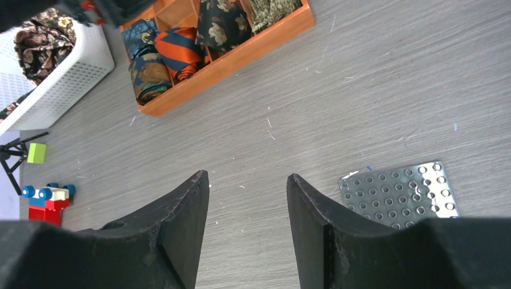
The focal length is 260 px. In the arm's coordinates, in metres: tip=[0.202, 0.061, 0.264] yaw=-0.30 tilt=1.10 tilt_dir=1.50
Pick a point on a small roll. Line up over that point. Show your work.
Small roll: at (151, 81)
Going straight down, the gripper lands at: (321, 188)
Gap right in the image ≈ -0.266 m
Gap up in the image ≈ 0.184 m
Image right, in the arm's axes = (cos(yaw), sin(yaw)) = (cos(-0.30), sin(-0.30)) = (0.955, -0.296)
Image up, in the arm's axes = (-sin(yaw), cos(yaw)) = (0.296, 0.955)
Move = gap right * image right + gap up * image up = -0.266 * (0.955, -0.296) + 0.184 * (0.296, 0.955) = (-0.200, 0.254) m
New position = tip + move = (0.202, 0.061) + (-0.200, 0.254) = (0.002, 0.315) m
Distance to move = sqrt((-0.200)^2 + 0.254^2) = 0.323 m
Lined up before moving (within 0.02 m)? 0.323 >= 0.02, so no
